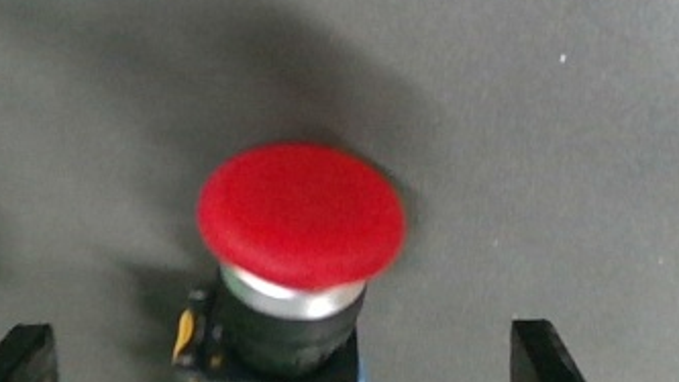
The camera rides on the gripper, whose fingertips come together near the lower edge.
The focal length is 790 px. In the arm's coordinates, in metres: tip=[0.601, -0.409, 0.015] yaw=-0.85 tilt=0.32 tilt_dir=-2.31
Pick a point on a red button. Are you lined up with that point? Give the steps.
Red button: at (290, 295)
Going straight down, the gripper lands at: (287, 375)
Error right in the image ≈ 0.002 m
Error up in the image ≈ 0.028 m
Image right, in the arm's axes = (cos(yaw), sin(yaw)) = (cos(-0.85), sin(-0.85)) = (0.660, -0.751)
Image up, in the arm's axes = (-sin(yaw), cos(yaw)) = (0.751, 0.660)
Move = error right × image right + error up × image up = 0.002 × (0.660, -0.751) + 0.028 × (0.751, 0.660) = (0.022, 0.017) m
Target = tip + move = (0.601, -0.409) + (0.022, 0.017) = (0.623, -0.392) m
Distance to move = √(0.022² + 0.017²) = 0.028 m
Lined up (within 0.02 m)? 0.028 ≥ 0.02, so no
